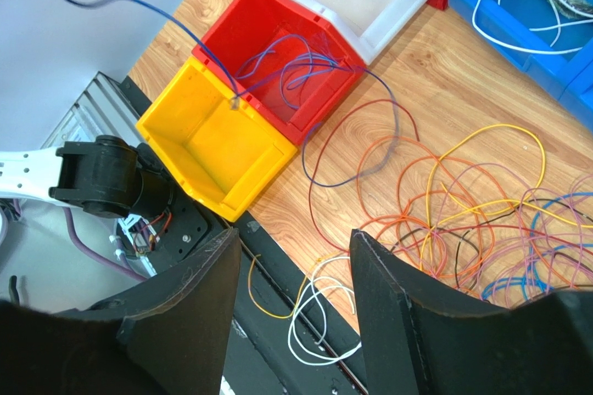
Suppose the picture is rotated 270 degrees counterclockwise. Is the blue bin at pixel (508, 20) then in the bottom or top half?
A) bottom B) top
A) bottom

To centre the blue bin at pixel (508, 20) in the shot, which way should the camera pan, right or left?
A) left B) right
B) right

